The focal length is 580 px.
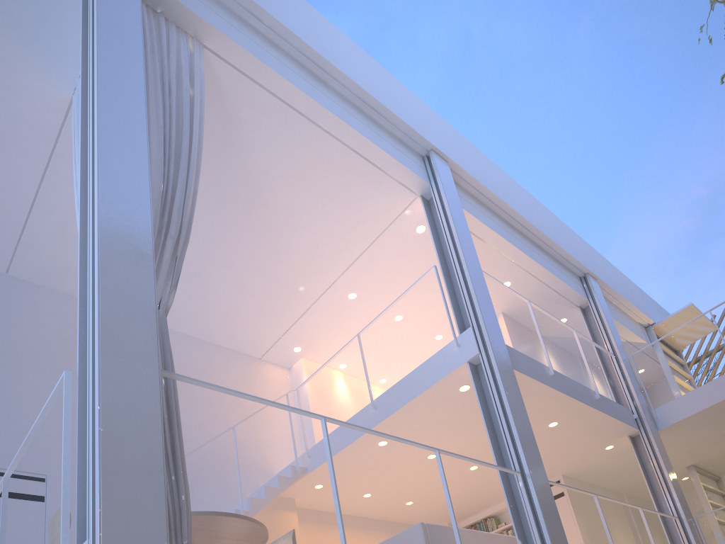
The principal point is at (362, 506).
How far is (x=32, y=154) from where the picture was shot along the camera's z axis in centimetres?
280

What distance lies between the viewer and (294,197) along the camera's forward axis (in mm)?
3267

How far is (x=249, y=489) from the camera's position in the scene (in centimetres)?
398

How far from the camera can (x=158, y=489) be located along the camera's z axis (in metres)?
1.35

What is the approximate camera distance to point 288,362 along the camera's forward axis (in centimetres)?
464

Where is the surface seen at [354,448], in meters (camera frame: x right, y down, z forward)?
(-0.05, -0.36, 3.65)

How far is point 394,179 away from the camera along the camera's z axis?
3278 millimetres

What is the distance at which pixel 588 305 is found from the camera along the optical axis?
4627 mm

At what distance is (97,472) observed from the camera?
1.28 m

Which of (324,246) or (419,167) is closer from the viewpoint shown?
(419,167)

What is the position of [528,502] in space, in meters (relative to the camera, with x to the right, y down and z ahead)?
(0.74, -0.02, 2.59)

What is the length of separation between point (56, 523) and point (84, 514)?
2.51ft

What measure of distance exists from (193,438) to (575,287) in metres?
3.07

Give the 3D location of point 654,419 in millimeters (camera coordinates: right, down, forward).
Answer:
(2120, -629, 4230)

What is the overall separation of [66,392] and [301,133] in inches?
86.8

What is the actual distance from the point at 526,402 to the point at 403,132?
167cm

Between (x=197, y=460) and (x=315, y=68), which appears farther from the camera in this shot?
(x=197, y=460)

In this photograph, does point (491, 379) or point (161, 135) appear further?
point (491, 379)

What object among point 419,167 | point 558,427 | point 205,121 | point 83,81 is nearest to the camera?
point 83,81

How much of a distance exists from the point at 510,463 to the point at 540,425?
1149mm

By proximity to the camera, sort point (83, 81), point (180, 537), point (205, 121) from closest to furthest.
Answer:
point (180, 537) → point (83, 81) → point (205, 121)

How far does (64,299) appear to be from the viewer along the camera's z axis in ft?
11.8

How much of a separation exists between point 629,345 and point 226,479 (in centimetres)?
381
